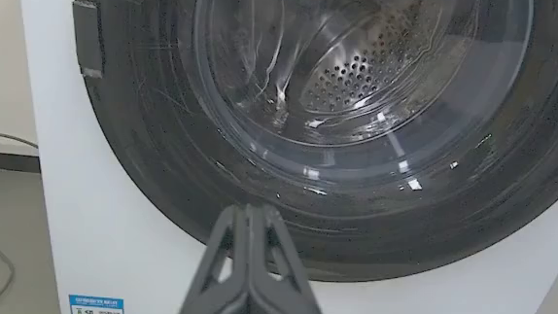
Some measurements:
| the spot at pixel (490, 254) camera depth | 22.3 inches. |
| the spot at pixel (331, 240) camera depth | 19.8 inches. |
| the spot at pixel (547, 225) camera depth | 21.6 inches. |
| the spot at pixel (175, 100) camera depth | 17.8 inches. |
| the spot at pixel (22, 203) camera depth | 38.8 inches. |
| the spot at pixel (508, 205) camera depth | 19.0 inches. |
